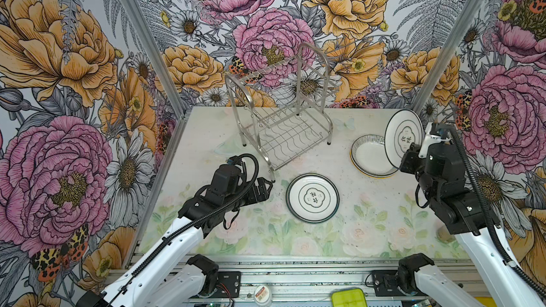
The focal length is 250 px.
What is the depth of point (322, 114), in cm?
102.6
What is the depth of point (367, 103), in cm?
126.3
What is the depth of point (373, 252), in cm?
82.2
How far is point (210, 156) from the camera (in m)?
1.085
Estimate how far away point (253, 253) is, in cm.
81.7
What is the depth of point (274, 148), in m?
1.029
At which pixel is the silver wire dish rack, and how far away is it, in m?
(285, 120), 0.766 m
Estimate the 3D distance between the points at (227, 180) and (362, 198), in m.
0.573
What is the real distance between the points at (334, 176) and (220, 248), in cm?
49.7
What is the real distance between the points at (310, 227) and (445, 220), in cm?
48.4
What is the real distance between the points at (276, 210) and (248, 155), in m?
0.337
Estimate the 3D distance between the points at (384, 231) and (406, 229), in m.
0.077
